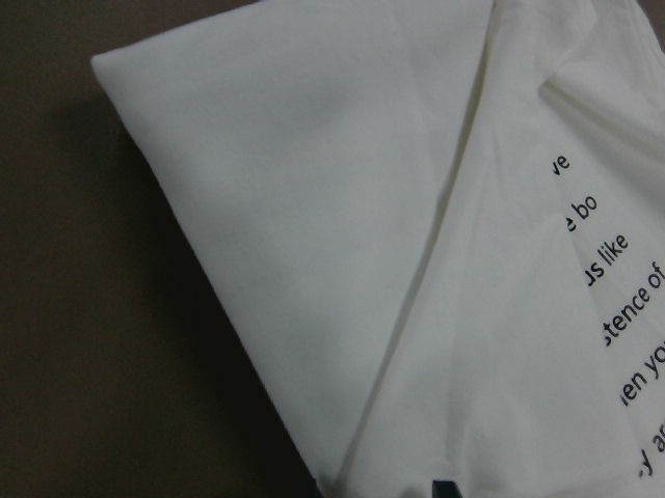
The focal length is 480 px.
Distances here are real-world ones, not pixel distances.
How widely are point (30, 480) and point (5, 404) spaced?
0.03m

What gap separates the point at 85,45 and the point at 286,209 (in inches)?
4.54

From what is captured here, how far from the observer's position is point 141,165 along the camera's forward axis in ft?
0.62

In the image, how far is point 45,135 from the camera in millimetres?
183

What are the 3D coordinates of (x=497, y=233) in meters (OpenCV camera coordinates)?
(0.066, -0.005, 0.194)

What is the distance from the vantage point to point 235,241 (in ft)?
0.53

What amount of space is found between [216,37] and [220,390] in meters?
0.13

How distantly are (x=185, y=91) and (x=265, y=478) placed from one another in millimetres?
139

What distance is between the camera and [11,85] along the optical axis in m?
0.18

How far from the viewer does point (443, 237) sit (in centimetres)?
18.2

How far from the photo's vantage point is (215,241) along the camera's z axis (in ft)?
0.53

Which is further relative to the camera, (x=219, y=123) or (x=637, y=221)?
(x=637, y=221)

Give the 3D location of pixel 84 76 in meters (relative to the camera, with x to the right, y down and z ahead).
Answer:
(-0.100, -0.069, 0.193)

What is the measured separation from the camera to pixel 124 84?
17.1cm

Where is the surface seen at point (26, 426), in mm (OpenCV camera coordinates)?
(-99, 58, 154)

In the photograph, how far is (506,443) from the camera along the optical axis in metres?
0.17

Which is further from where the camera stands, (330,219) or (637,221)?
(637,221)

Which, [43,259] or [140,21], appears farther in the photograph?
[140,21]

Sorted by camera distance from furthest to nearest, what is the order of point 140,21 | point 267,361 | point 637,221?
point 637,221
point 140,21
point 267,361

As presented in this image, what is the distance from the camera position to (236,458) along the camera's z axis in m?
0.17

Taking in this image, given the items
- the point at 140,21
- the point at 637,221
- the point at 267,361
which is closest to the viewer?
the point at 267,361

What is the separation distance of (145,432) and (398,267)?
103 millimetres

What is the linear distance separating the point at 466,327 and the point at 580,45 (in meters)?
0.17
